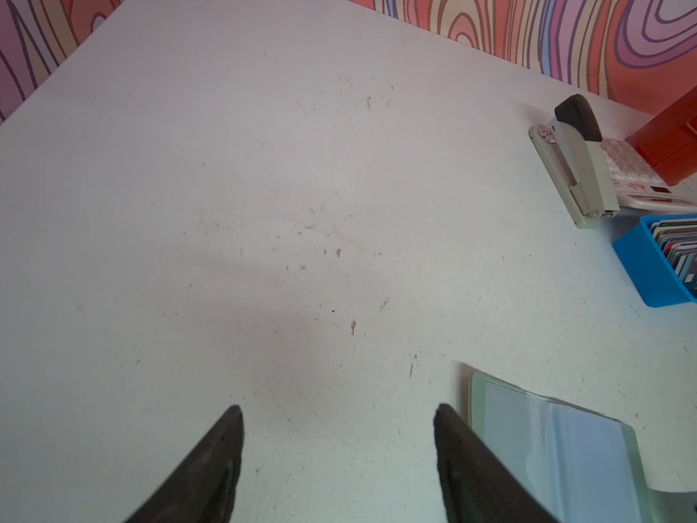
### which one closer to camera, point (595, 144) or point (21, 133)?
Point (21, 133)

### What's the range from the camera to the card holder at (552, 453)? Roughly is fine. Don't use digits.
Nine inches

### Compute the depth of point (262, 386) in camera coordinates. Roughly is fine. Don't use digits.
Eight inches

### Estimate the camera's range to point (156, 35). Roughly is fine. Don't use digits.
Thirteen inches

### At what distance from the camera does point (398, 440) appear? Roughly is fine. Don't use digits.
Eight inches

### Camera-to-point (133, 352) range? Roughly is fine. Don't use digits.
Eight inches

